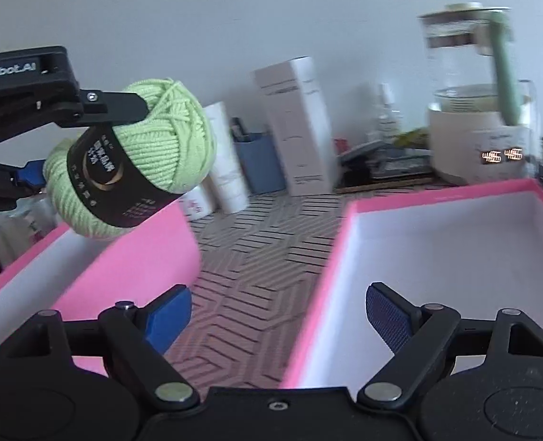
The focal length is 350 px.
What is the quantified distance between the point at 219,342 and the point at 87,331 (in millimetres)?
241

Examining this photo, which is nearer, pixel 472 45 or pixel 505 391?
pixel 505 391

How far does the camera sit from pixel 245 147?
1.945ft

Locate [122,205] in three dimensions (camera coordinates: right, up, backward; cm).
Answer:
(-8.2, 0.8, -18.2)

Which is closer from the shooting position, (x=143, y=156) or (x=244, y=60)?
(x=143, y=156)

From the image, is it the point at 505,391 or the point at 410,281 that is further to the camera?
the point at 410,281

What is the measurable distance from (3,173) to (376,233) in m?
0.349

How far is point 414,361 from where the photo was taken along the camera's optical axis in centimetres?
6.6

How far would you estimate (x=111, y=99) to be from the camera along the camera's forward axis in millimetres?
156

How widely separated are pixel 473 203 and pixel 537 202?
7.3 centimetres

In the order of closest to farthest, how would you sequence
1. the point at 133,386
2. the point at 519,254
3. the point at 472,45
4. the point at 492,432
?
the point at 492,432 < the point at 133,386 < the point at 519,254 < the point at 472,45

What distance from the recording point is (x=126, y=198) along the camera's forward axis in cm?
17.9

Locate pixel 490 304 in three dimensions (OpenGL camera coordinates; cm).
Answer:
(17.6, -7.0, -24.0)

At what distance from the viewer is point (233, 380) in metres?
0.264

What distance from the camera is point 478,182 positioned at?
1.233 feet

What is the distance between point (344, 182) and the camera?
0.557 meters

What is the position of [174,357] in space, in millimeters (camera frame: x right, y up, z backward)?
(-91, -129, -306)

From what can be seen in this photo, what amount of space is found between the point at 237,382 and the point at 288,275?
145mm

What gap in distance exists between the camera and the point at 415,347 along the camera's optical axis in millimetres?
72

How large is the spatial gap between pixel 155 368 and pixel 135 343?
1.4 cm

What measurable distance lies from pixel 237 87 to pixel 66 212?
1.671 ft

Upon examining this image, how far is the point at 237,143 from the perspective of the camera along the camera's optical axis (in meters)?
0.593

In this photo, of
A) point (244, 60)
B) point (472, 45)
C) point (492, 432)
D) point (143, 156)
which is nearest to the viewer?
point (492, 432)
